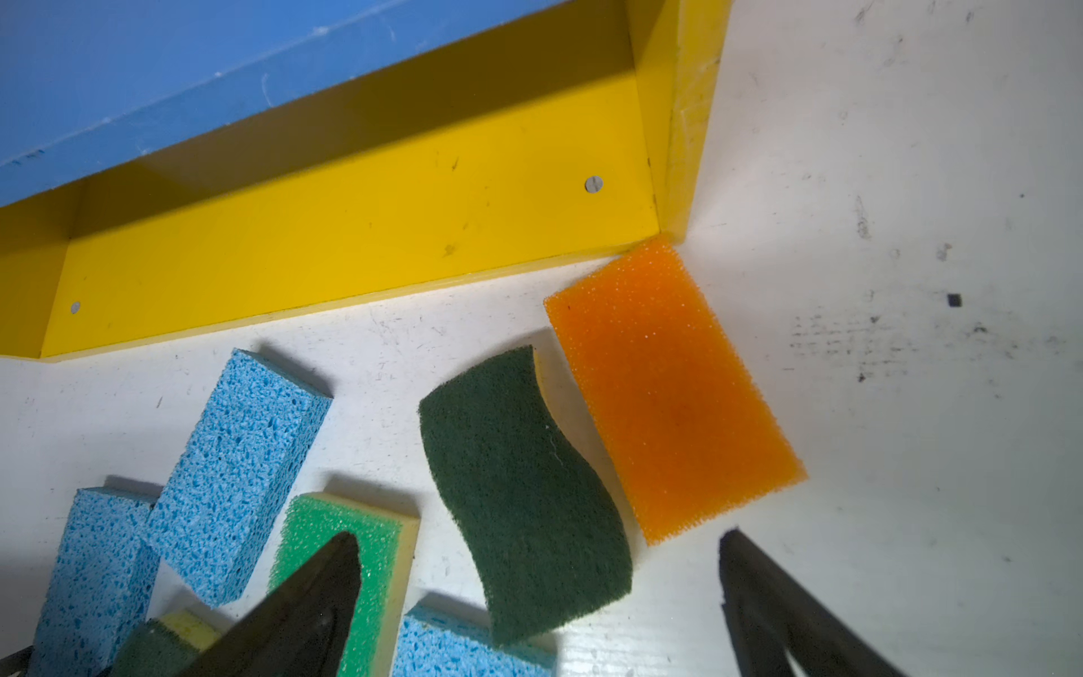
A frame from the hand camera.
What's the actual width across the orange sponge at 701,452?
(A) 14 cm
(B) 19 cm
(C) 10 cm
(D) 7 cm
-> (D)
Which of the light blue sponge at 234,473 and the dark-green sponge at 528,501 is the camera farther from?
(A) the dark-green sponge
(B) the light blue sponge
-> (B)
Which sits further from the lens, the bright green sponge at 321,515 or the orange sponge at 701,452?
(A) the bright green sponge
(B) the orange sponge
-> (A)
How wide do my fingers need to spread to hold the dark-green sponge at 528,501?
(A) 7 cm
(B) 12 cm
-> (A)
